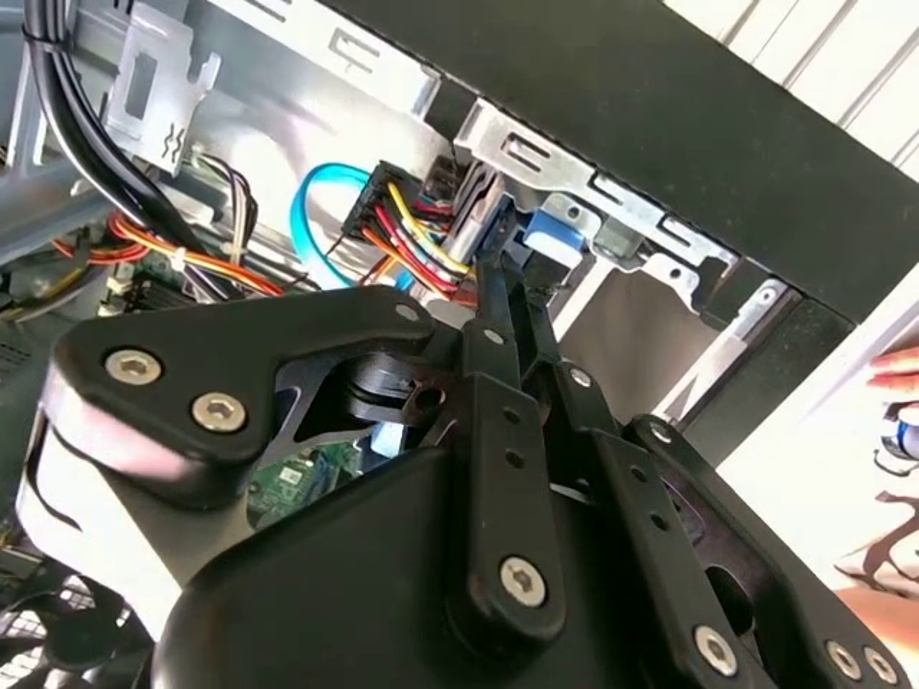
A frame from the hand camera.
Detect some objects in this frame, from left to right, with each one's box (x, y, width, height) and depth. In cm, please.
- metal bracket: [0, 49, 108, 214]; 22.8 cm
- black cooling fan: [0, 561, 152, 128]; 33.1 cm
- black cable bundle: [23, 0, 218, 301]; 17.9 cm
- orange wire: [52, 240, 97, 26]; 28.6 cm
- metal bracket: [105, 3, 116, 172]; 24.0 cm
- orange wire: [109, 214, 174, 82]; 23.0 cm
- metal bracket: [210, 0, 231, 118]; 13.2 cm
- green circuit board: [248, 442, 112, 86]; 39.8 cm
- metal bracket: [454, 99, 283, 169]; 14.0 cm
- blue plastic latch: [524, 211, 60, 57]; 15.7 cm
- metal bracket: [541, 192, 62, 45]; 15.8 cm
- metal bracket: [640, 253, 61, 58]; 16.6 cm
- metal bracket: [653, 278, 135, 144]; 16.6 cm

